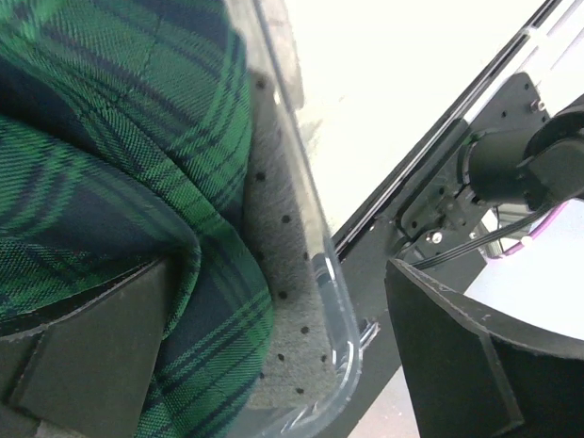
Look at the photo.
(1) how far away is the spot at <303, 316> from the camera in this shot
Give it in cm. A rough figure will do.
Solution: 18
(2) Taking depth into account, what's the distance between the spot at <163, 339> and the spot at <101, 322>, in cm? A rough figure will do.
Solution: 5
(3) Please estimate how far the spot at <273, 429> lies from the spot at <303, 316>. Give it in cm. A rough figure will do.
Solution: 7
(4) Give me the range from the camera to the spot at <101, 322>. Give it in cm. A rough figure will do.
Solution: 9
(5) Which one is more in the foreground, the spot at <390, 34> or the spot at <325, 254>?
Solution: spot at <325, 254>
